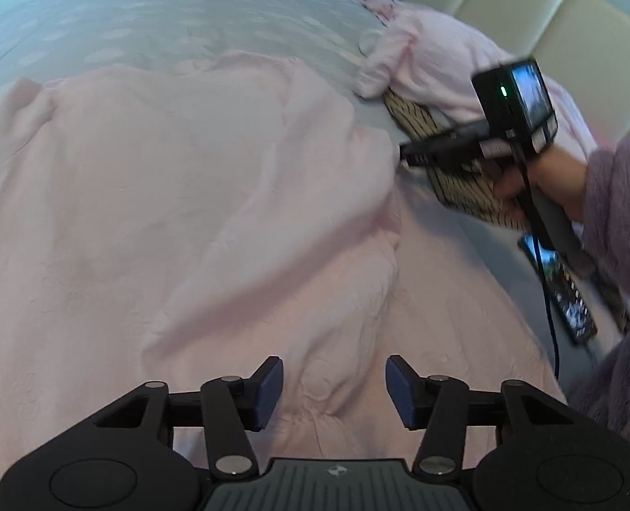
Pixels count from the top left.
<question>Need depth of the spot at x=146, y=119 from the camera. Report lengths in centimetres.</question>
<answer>31.3</answer>
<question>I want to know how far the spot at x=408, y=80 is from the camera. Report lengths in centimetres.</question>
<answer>45.5</answer>
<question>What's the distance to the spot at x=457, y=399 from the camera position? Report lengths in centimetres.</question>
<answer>8.3</answer>
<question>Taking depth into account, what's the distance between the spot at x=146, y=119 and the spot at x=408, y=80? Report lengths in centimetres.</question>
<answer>35.9</answer>
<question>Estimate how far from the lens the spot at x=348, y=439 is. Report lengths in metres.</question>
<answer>0.180</answer>
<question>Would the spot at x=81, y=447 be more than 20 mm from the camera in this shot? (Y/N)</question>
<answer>Y</answer>
